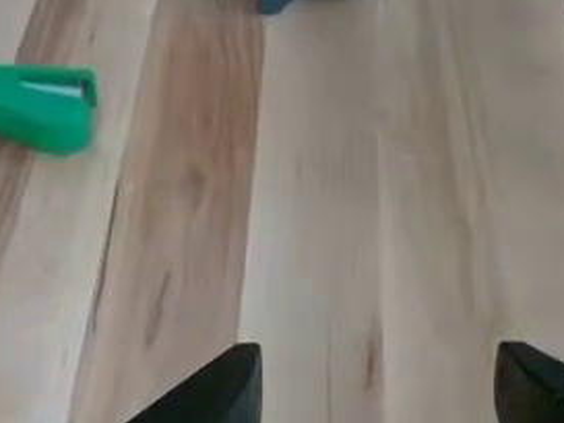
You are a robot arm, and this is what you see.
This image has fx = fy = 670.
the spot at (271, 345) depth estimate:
19.8cm
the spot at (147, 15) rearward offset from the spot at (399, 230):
4.2cm
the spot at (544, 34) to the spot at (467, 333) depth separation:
8.2cm
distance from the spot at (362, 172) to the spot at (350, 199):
1.3cm
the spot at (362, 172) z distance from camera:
23.6cm
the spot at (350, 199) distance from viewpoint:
22.9cm
